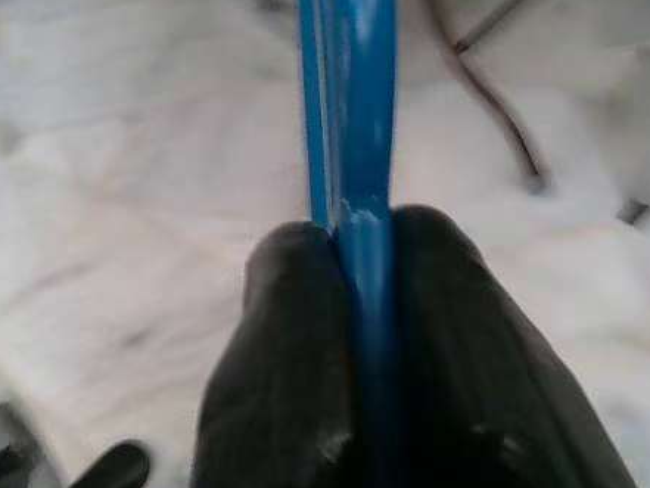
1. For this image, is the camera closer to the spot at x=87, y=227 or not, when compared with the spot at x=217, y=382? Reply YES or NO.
NO
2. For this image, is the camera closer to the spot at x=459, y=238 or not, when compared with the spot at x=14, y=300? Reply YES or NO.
YES
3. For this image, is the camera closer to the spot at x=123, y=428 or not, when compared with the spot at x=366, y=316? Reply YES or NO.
NO
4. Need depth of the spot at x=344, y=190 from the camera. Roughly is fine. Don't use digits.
three inches
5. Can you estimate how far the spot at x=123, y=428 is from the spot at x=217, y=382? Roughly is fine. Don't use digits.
thirty inches
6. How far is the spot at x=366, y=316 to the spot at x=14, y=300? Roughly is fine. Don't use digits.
thirty-six inches
